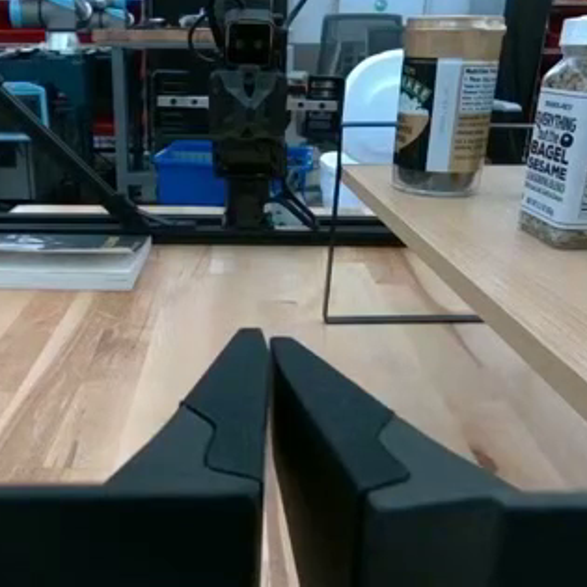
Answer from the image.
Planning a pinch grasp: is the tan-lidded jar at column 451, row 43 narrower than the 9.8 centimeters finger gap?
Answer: Yes.
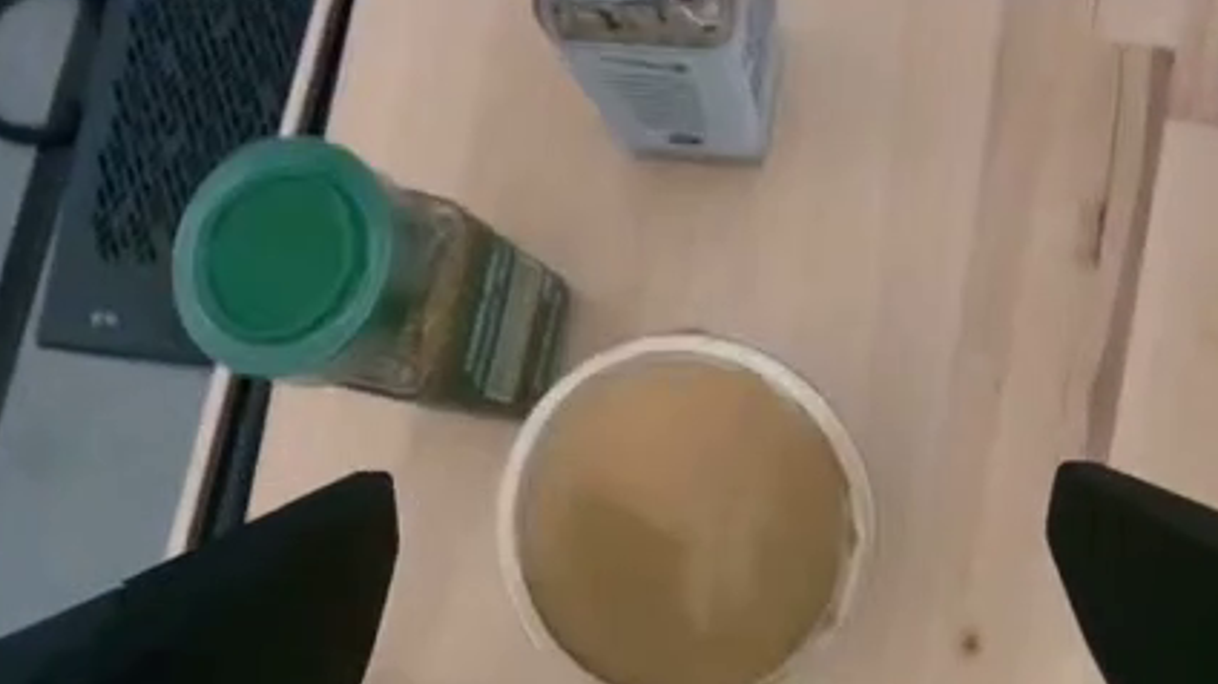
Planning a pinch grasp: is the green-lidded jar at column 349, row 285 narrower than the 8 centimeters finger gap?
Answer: Yes.
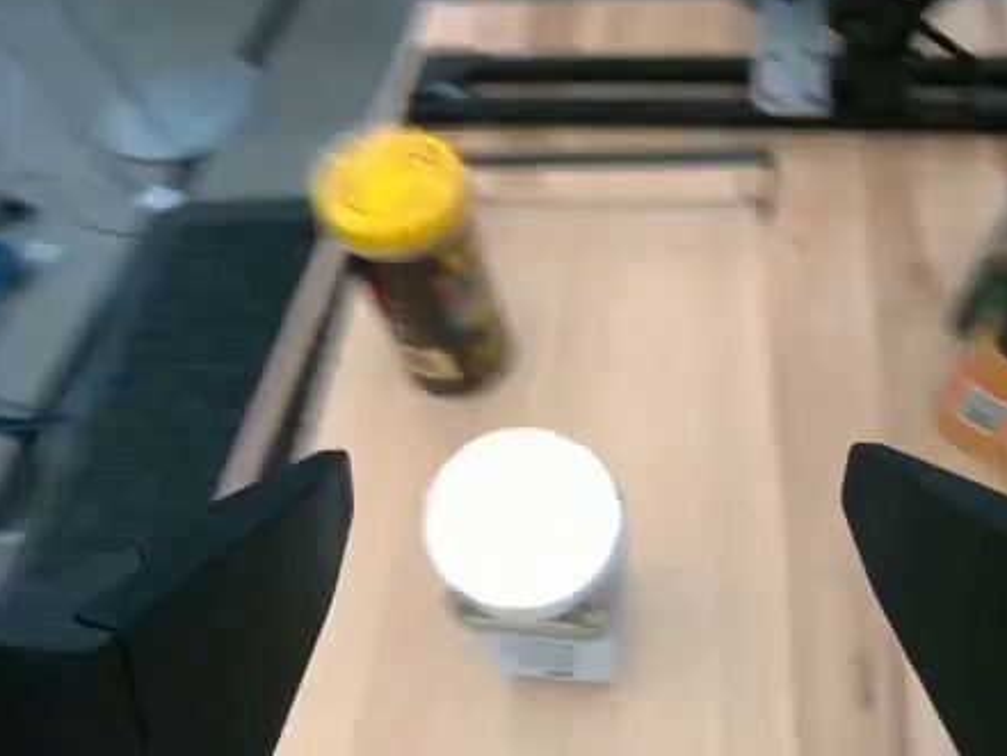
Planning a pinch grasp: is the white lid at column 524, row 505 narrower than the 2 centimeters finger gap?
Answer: No.
